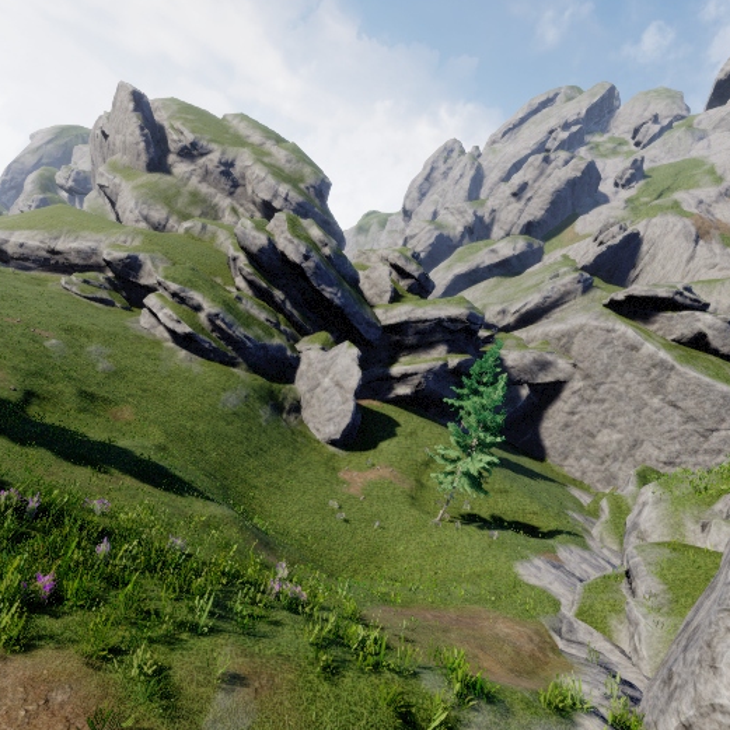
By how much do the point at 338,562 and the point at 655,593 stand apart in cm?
1461

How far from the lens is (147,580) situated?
1182 centimetres

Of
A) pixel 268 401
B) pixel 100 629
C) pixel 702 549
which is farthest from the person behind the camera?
pixel 268 401

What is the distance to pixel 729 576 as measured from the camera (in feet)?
37.4

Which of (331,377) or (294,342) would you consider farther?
(294,342)

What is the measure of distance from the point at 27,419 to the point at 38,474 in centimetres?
560

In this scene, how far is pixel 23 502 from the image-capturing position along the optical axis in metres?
13.7

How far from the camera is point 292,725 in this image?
27.4ft

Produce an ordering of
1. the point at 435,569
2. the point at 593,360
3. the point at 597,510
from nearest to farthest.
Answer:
the point at 435,569
the point at 597,510
the point at 593,360

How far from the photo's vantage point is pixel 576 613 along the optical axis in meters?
19.8

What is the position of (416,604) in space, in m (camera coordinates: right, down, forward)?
(2.14, 10.19, 20.10)

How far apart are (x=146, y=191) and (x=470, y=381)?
52029 mm

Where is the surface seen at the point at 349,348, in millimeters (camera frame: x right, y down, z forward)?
(-1574, -1722, 42112)

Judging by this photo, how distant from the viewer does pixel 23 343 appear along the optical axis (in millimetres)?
27079

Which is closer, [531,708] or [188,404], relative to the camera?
[531,708]

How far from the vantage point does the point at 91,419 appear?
82.6 feet

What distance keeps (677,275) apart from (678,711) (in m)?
74.0

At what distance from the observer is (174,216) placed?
200ft

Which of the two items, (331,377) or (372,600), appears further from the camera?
(331,377)

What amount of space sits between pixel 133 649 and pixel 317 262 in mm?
38287

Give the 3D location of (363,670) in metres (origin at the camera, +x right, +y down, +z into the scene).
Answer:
(-0.07, 6.65, 10.30)

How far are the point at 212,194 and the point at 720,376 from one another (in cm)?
6660

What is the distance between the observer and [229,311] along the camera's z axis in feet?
132
